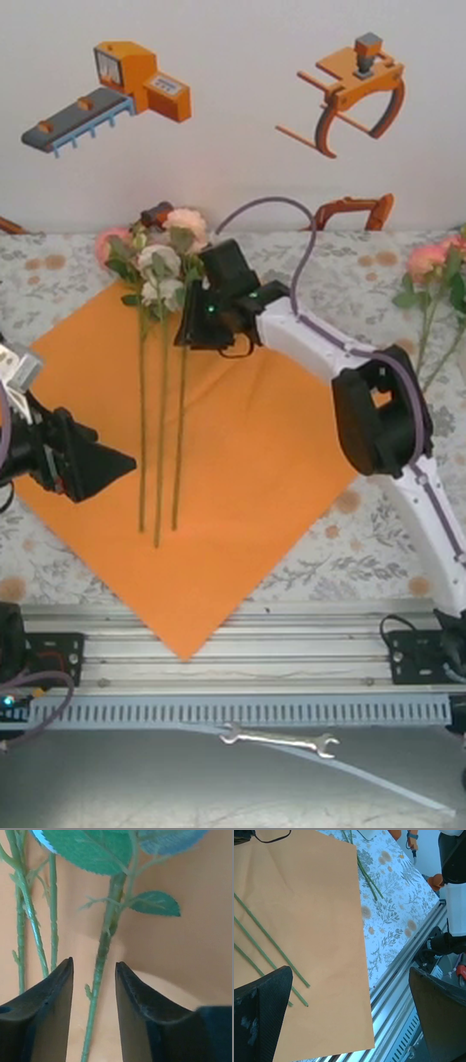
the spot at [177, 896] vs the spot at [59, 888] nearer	The spot at [177, 896]
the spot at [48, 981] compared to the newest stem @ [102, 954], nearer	The spot at [48, 981]
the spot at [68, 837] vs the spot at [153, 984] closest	The spot at [68, 837]
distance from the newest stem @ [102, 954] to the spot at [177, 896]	0.058 m
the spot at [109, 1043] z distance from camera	0.178 m
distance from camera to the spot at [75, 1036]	0.191 m
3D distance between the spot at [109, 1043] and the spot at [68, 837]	0.140 m
